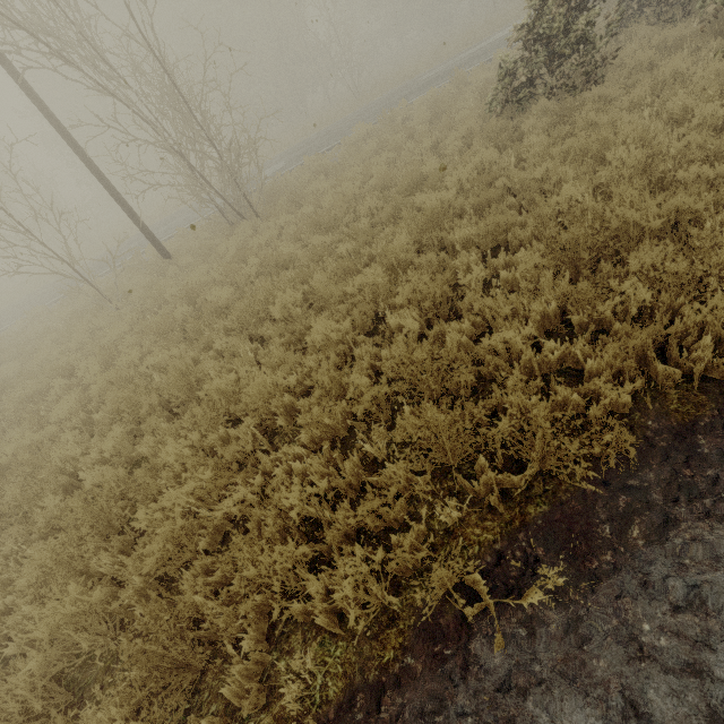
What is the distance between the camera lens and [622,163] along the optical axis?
5.61 m

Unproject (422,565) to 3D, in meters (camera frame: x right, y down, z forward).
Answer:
(0.50, 1.67, 2.97)

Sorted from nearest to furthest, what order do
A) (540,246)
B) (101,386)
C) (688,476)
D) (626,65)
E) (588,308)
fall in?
(688,476) < (588,308) < (540,246) < (101,386) < (626,65)

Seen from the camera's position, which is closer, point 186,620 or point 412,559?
point 412,559

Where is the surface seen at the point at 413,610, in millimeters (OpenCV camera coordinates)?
(396, 1909, 2783)

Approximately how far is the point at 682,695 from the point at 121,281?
1727 centimetres

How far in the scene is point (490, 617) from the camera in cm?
259

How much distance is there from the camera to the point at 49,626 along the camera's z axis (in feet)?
10.8

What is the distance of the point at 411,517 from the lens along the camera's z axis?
3299 mm

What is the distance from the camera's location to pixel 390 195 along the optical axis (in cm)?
898

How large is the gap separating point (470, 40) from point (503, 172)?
24232mm

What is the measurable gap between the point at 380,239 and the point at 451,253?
61.0 inches

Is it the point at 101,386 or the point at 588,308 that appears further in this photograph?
the point at 101,386

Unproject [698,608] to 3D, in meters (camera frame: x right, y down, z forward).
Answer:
(2.08, 1.52, 2.24)

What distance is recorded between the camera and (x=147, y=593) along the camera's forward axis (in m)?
3.78

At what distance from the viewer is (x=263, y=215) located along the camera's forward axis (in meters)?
12.3

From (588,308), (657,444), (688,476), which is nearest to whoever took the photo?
(688,476)

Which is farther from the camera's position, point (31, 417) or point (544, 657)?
point (31, 417)

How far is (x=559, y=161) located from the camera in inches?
225

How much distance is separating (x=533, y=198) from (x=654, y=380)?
4.21m

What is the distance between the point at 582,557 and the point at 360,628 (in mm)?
1674

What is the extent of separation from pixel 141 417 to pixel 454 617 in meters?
5.67

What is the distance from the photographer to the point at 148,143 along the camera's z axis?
33.7 feet
